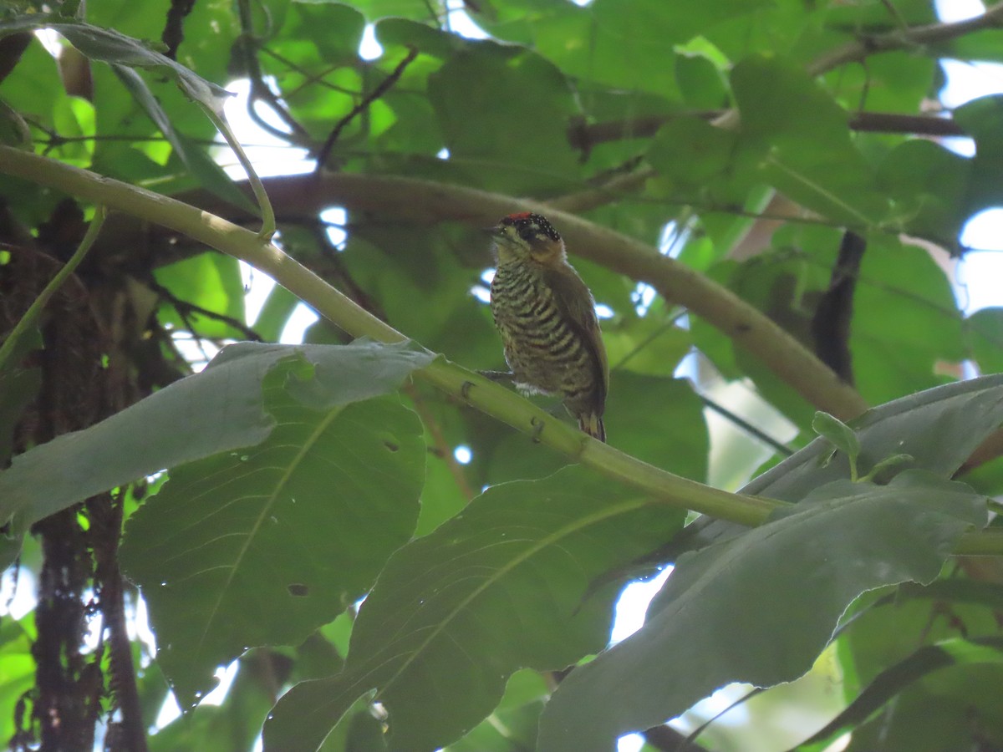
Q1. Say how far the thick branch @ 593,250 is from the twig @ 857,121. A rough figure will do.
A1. 6 inches

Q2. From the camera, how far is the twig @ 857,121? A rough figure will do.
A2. 25 inches

